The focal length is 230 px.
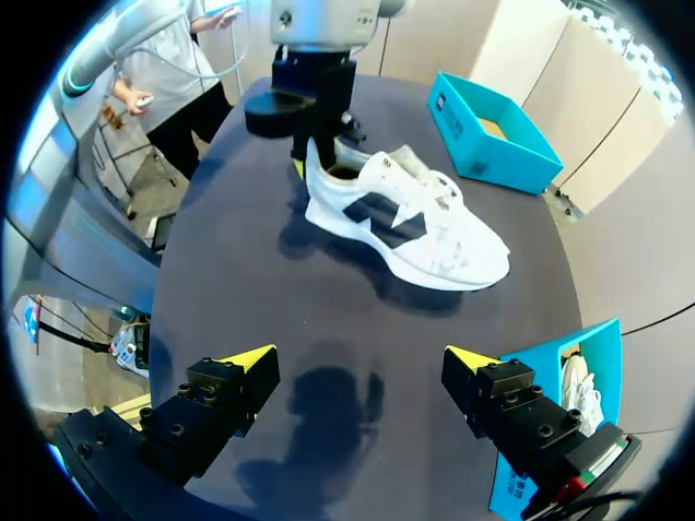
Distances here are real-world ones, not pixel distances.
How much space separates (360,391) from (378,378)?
34mm

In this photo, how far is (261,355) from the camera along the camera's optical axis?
0.320ft

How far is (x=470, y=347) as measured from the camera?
1.070ft

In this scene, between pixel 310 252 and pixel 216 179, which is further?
pixel 216 179

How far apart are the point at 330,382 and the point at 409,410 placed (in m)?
0.128

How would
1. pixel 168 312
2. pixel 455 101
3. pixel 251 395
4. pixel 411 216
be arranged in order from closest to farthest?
pixel 251 395 < pixel 411 216 < pixel 168 312 < pixel 455 101

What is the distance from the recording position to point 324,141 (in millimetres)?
237

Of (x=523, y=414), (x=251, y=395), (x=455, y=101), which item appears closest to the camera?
(x=523, y=414)

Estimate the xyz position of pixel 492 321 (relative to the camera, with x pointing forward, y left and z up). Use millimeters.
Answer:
(345, -260, -110)

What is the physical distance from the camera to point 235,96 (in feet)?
5.253

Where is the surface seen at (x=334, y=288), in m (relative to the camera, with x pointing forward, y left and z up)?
(0.358, 0.020, -0.044)

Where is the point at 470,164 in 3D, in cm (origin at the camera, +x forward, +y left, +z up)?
(43.8, -27.6, 22.2)

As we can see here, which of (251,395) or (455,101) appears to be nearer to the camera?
(251,395)

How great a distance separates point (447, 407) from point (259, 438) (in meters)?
0.300

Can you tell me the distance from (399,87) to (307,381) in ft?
3.049

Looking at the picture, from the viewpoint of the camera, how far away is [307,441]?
0.852 feet

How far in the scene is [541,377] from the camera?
292 mm

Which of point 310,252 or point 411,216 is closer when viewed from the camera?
point 411,216

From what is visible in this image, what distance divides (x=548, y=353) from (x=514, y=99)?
1.980 metres

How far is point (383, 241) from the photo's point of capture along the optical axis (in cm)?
26.8

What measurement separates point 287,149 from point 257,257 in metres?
0.276

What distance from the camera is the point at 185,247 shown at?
14.67 inches

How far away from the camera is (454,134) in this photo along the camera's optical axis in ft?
1.558
